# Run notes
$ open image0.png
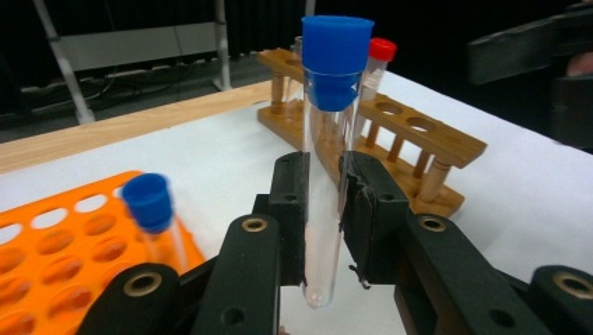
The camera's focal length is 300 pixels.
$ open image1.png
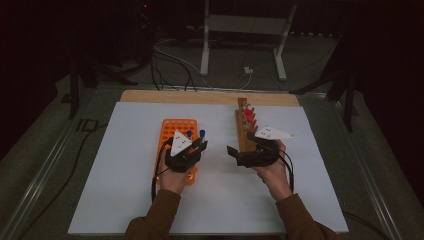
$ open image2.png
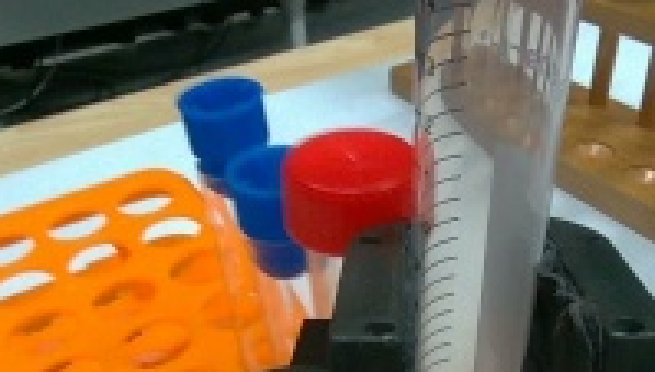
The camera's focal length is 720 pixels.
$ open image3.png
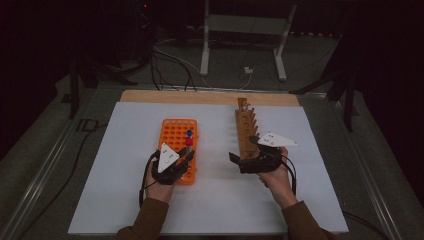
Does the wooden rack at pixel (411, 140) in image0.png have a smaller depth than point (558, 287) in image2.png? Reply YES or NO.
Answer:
NO
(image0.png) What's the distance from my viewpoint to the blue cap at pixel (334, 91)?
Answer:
0.062 meters
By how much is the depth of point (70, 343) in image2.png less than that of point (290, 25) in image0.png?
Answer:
2.298 meters
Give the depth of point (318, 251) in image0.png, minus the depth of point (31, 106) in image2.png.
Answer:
-1.818 meters
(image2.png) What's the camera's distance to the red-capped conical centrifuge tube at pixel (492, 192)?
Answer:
0.070 meters
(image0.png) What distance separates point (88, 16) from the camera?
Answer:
1.512 meters
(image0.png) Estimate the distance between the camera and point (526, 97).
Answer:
0.757 meters
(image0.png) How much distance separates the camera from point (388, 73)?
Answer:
0.550 meters
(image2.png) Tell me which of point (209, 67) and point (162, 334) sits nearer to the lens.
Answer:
point (162, 334)
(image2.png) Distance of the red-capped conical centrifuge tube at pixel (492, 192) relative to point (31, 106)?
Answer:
1.990 meters
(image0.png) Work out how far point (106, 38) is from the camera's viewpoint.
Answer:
1.383 meters
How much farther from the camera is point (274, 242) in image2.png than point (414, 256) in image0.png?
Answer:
0.054 meters
